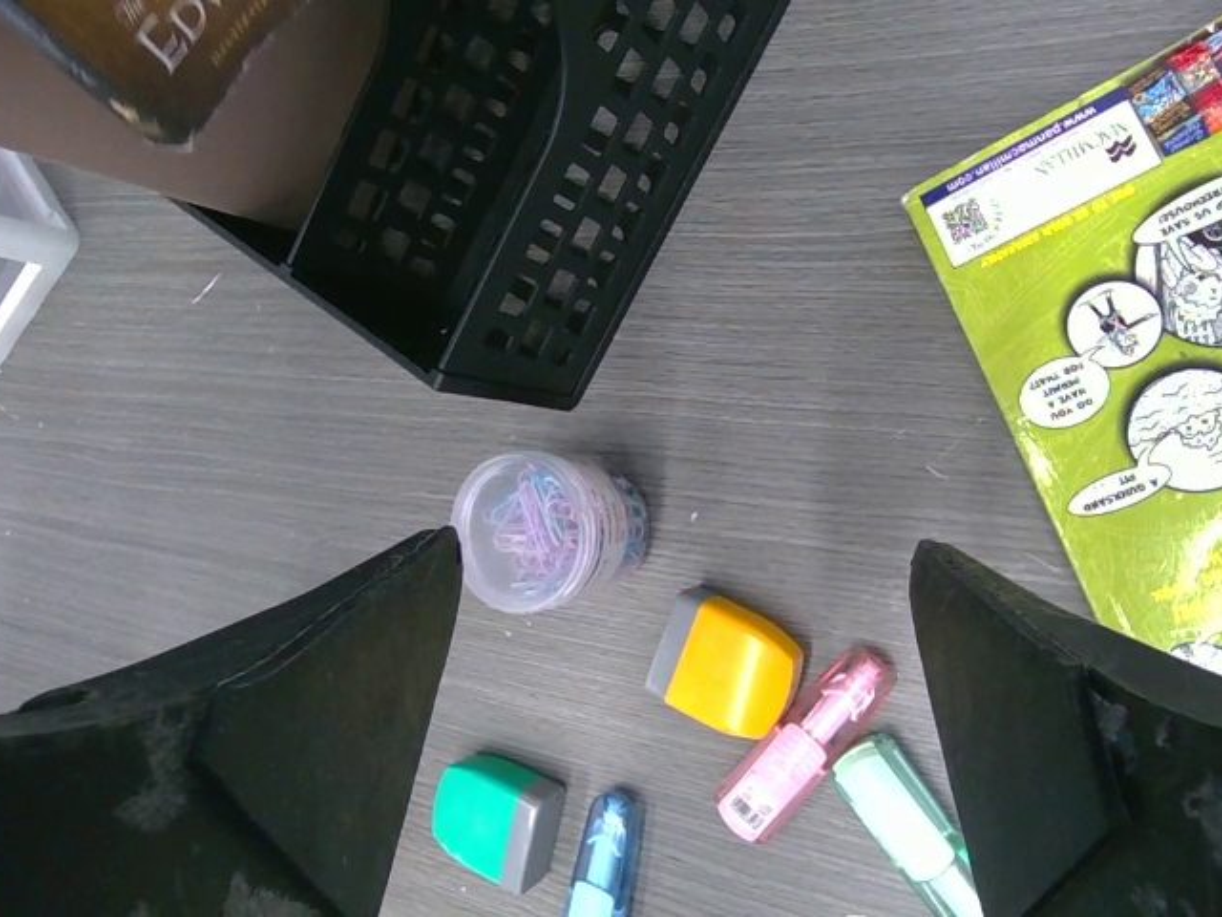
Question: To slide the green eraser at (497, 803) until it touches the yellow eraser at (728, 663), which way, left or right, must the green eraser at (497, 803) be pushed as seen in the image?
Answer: right

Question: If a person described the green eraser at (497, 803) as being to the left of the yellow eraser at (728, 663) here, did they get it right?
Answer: yes

